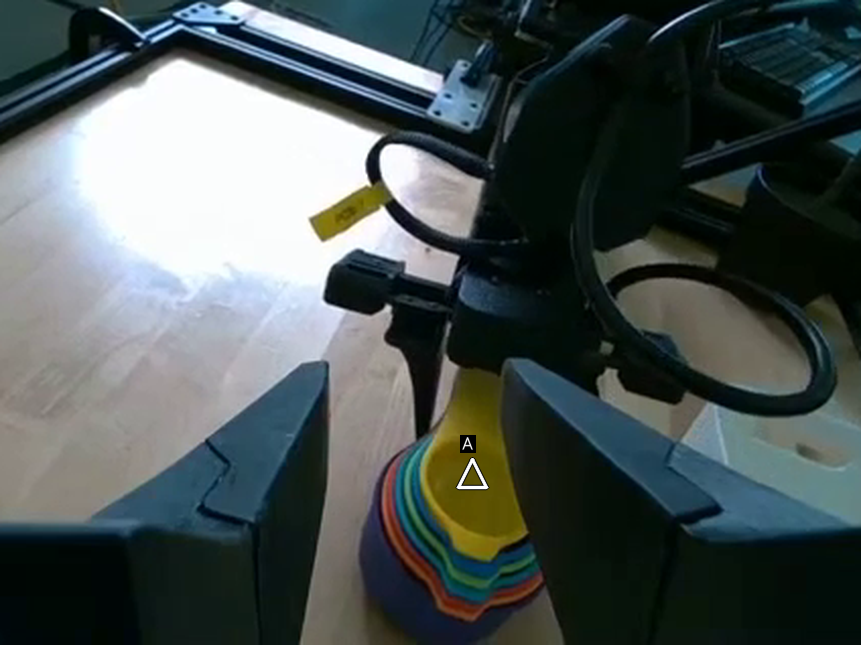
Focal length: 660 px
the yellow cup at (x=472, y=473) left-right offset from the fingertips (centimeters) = right: 3.6
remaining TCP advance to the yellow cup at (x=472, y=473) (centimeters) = 12.8
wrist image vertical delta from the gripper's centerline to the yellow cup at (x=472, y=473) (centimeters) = down: 10.7
